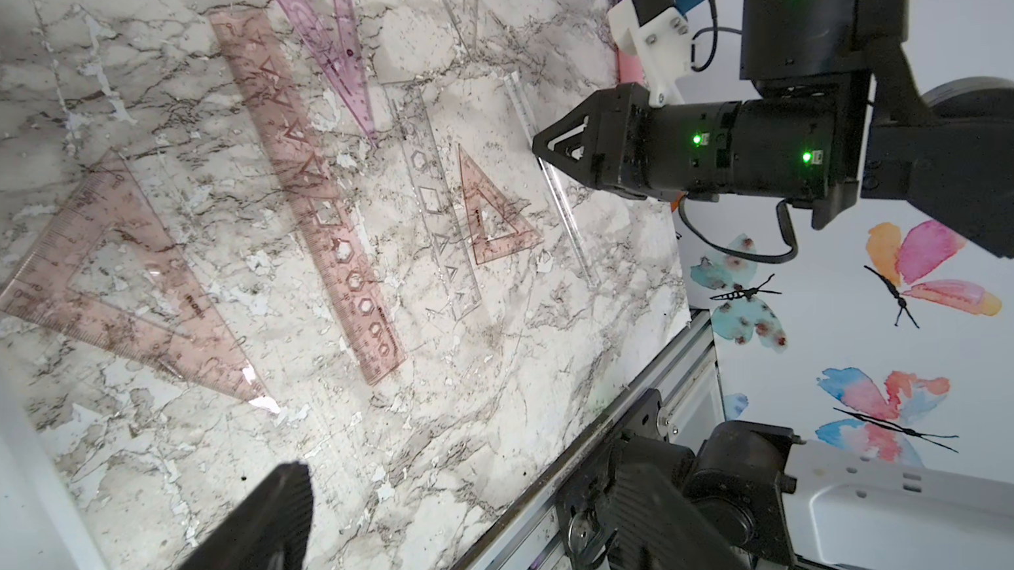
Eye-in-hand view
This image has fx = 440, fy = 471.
Hey, how wide's the long pink ruler located at (245, 33)? Round it. -> roughly 3 cm
Could you estimate how far the long pink ruler located at (245, 33) is from the camera? Round it. -> roughly 24 cm
